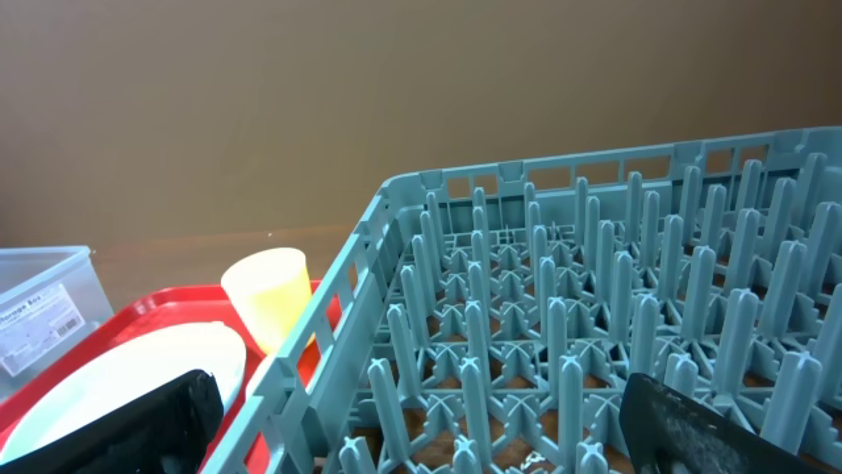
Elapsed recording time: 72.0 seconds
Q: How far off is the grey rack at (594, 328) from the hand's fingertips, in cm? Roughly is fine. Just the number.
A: 29
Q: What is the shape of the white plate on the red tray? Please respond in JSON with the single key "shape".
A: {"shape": "round"}
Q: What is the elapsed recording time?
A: The elapsed recording time is 72.0 seconds.
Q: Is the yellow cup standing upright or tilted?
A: The yellow cup is tilted.
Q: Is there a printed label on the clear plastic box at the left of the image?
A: Yes, the clear plastic box bears a printed label.
